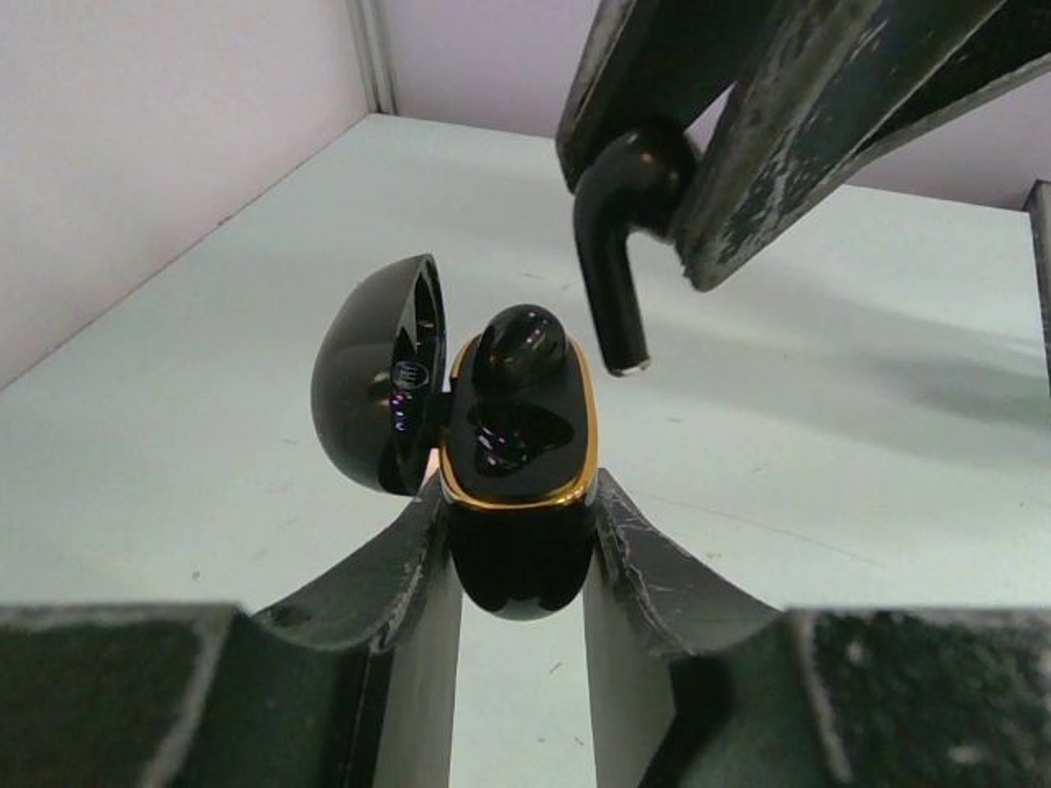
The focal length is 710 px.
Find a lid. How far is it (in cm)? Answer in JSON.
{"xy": [380, 365], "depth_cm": 9.5}
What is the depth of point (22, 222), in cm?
52.3
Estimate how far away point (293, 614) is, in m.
0.076
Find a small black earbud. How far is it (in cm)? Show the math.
Location: (519, 352)
Edges: (474, 364), (564, 328)
Size in pixels = sqrt((564 - 474)^2 + (364 - 328)^2) = 97 px
Actual size ≈ 1.6 cm
Depth = focal length * actual size / size in pixels = 710 * 1.6 / 97 = 11.7 cm
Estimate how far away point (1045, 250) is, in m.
0.595
